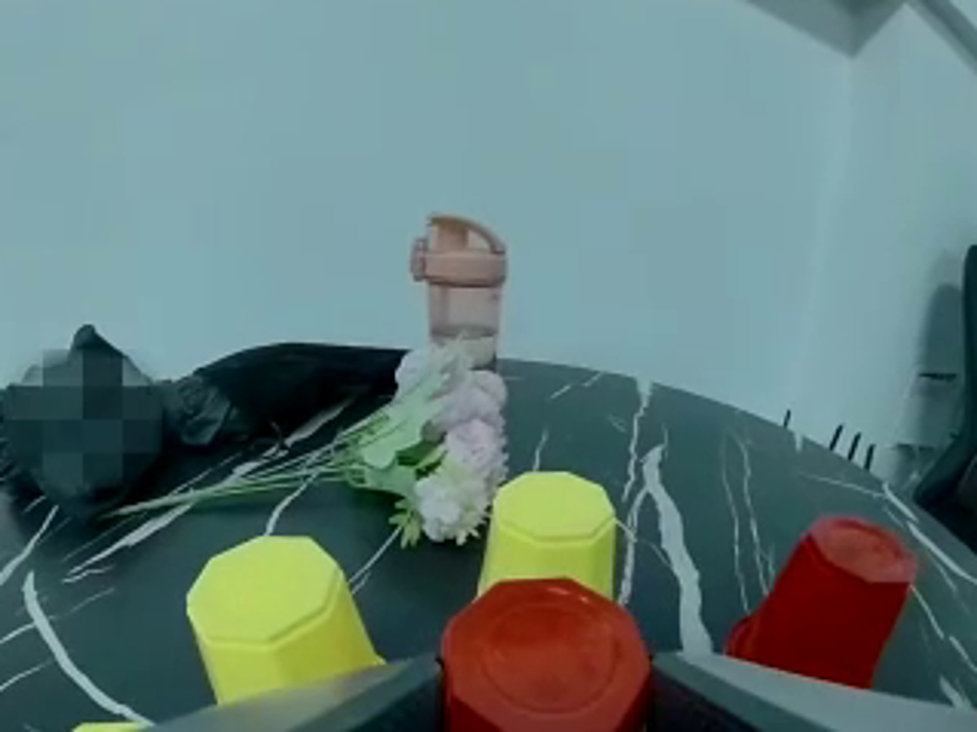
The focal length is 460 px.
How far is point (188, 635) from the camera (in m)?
0.184
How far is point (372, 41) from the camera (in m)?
0.432
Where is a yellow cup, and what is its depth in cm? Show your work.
Location: (552, 522)
Opposite edges: (491, 529), (613, 535)
Span in the image = √((613 - 491)² + (535 - 529)²) = 122 px
Real span ≈ 4.6 cm
Distance = focal length · real span / span in the image = 460 · 4.6 / 122 = 17.3 cm
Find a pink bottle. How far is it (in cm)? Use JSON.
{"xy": [463, 261], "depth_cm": 42.8}
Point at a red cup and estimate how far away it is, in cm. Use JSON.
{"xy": [546, 669], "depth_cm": 10.6}
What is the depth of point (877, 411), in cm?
96.1
